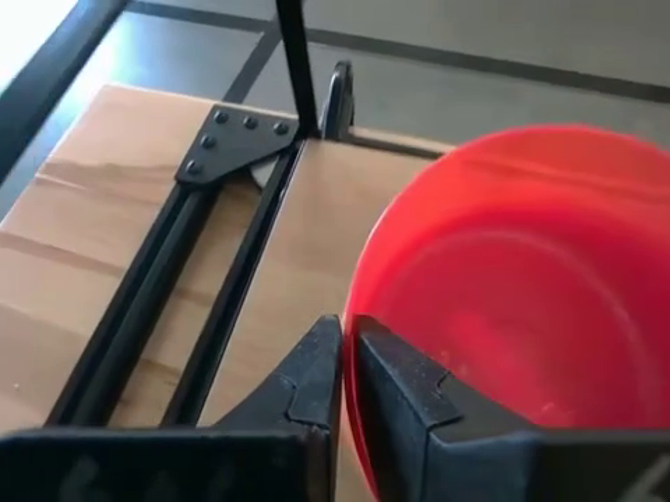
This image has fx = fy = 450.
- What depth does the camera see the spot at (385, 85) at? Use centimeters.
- The spot at (385, 85) lies at roughly 148.1 centimeters from the camera.
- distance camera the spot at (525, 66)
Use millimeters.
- Along the camera's viewing axis, the spot at (525, 66) is 1513 millimeters out.
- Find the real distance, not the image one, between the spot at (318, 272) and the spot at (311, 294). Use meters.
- The distance from the spot at (318, 272) to the spot at (311, 294) is 0.011 meters.
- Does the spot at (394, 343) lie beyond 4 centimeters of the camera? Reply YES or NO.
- YES
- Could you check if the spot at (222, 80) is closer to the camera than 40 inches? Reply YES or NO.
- NO
